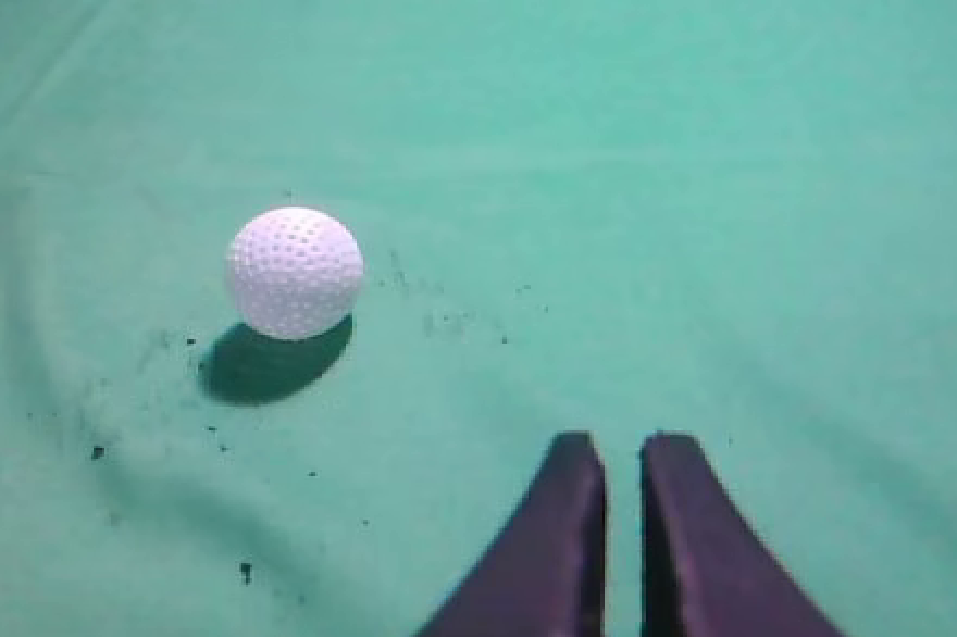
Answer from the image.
Operator: I'm aiming for the ball at (292, 268): left or right from here?
Robot: Left, as far as I can tell.
Operator: Would the gripper still be short of the ball at (292, 268) after advancing 40 centimetres in the direction it points? Yes or no?
Robot: No.
